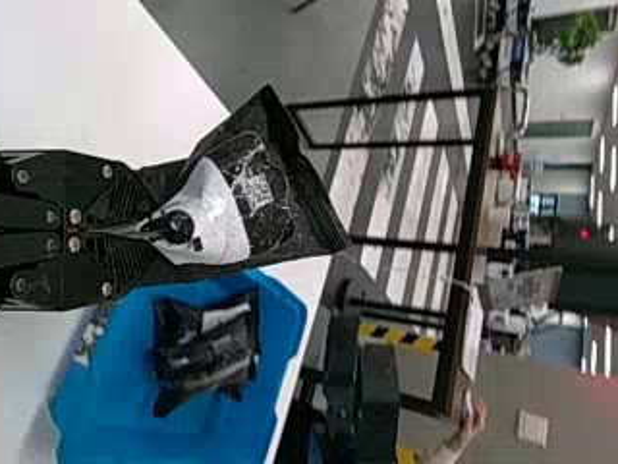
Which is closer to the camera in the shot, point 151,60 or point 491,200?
point 151,60

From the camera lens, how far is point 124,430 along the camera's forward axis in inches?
16.99

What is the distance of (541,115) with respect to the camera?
8.282 meters

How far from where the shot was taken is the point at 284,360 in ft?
1.973

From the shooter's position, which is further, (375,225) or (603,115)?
(603,115)

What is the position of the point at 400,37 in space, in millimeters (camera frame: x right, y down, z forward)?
(762, -1626, 3510)

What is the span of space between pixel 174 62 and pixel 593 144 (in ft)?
30.787

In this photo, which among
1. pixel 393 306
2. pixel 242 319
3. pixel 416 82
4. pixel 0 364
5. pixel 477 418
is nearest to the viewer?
pixel 0 364

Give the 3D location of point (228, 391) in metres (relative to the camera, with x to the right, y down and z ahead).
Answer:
(-0.102, 0.201, 0.523)

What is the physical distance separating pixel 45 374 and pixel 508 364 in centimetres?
244.9

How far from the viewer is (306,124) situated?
7.313 feet

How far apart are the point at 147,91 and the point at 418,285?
4.506 m

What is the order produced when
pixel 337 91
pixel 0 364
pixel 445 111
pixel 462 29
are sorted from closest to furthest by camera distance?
pixel 0 364
pixel 337 91
pixel 445 111
pixel 462 29

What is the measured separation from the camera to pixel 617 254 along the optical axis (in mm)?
1583

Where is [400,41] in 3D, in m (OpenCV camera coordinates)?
(0.763, -1.595, 3.514)

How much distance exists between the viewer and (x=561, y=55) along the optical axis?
7.836 meters

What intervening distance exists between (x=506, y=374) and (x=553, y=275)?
1.269m

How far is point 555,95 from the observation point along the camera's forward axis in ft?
26.545

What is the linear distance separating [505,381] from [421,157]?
8.586ft

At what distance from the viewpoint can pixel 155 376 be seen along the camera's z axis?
0.438 m

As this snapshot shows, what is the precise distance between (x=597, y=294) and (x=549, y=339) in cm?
811.5

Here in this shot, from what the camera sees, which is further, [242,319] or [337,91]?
[337,91]

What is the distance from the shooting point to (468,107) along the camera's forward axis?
6267 mm
